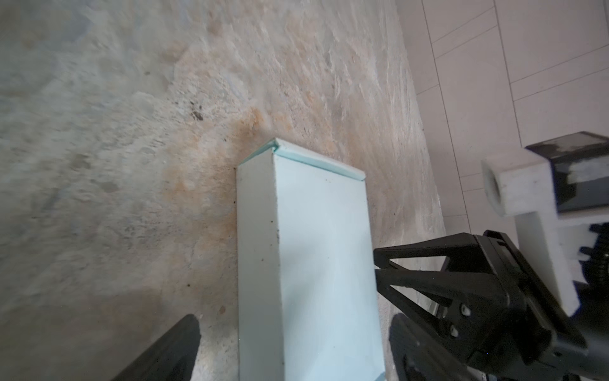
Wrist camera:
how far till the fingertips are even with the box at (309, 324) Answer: Something like 0.014 m.
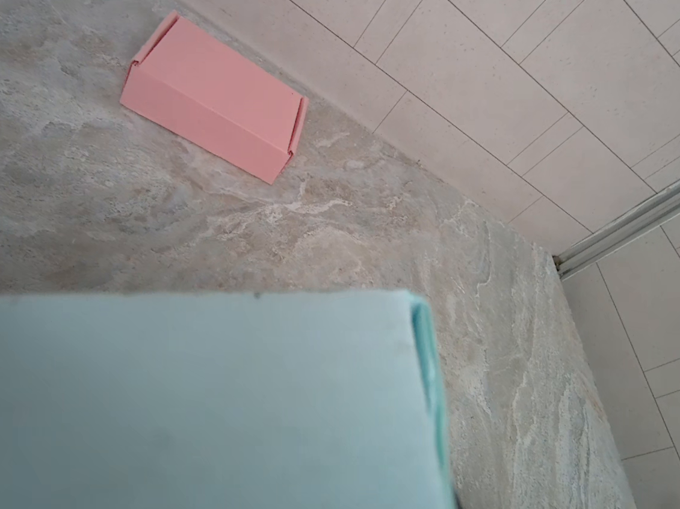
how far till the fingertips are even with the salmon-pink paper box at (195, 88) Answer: Something like 0.310 m.
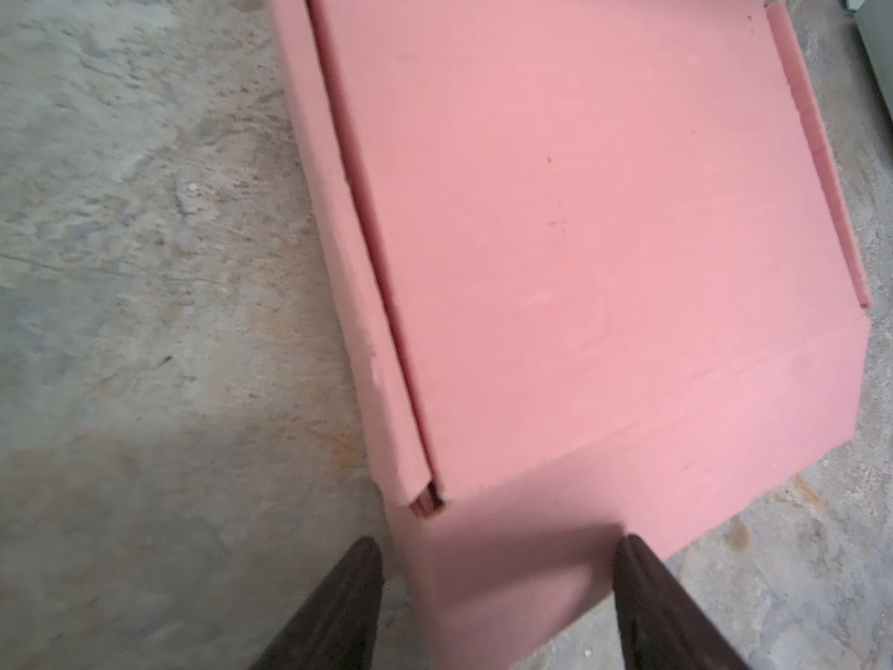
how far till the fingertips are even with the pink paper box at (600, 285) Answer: Something like 0.023 m.
